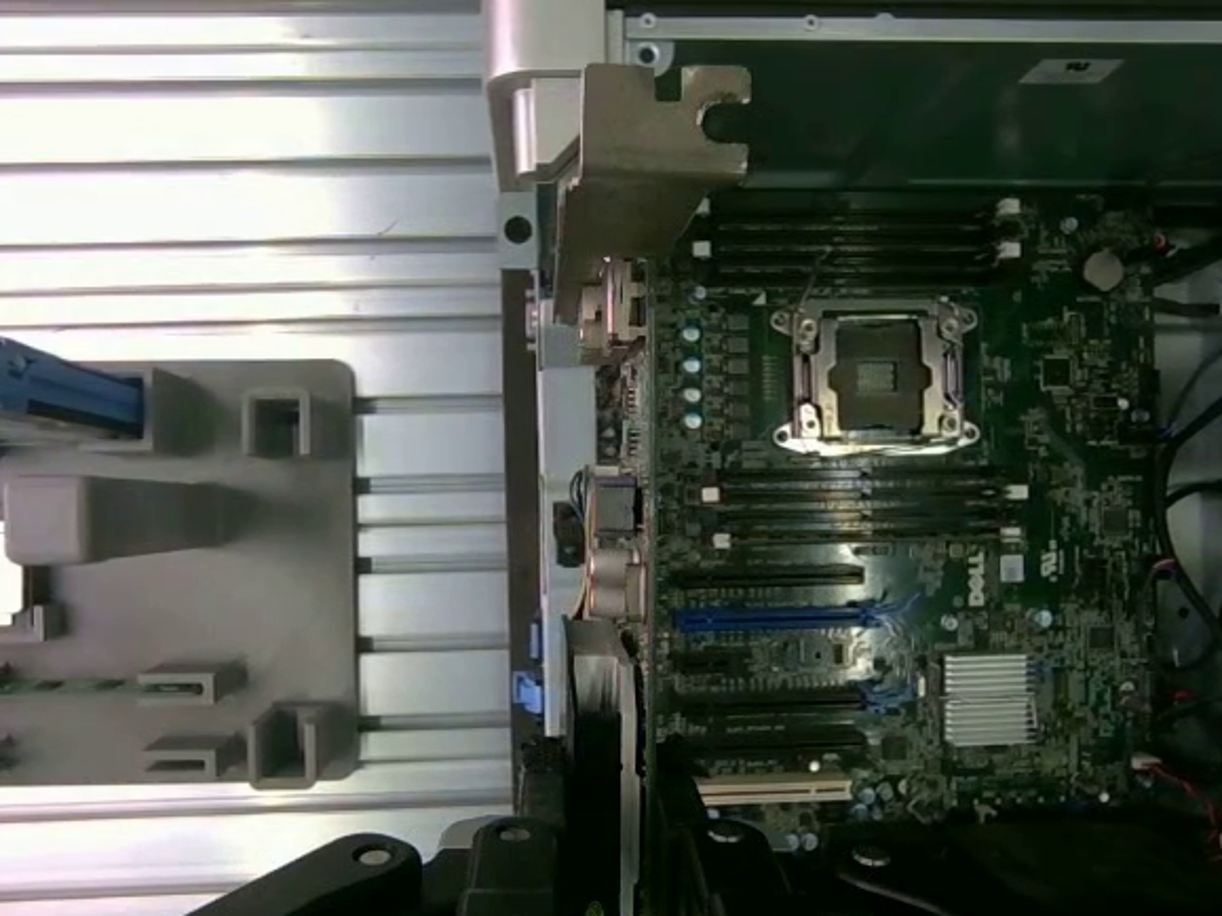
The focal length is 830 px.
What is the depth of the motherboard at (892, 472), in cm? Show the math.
Actual size ≈ 29.9 cm
Edges: (883, 819), (899, 205)
Size in pixels = √((899 − 883)² + (819 − 205)²) = 614 px
Distance = focal length × actual size ÷ size in pixels = 830 × 29.9 ÷ 614 = 40.4 cm
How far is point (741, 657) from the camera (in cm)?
40.4
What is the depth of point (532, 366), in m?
0.396
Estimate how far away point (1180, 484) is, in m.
0.419
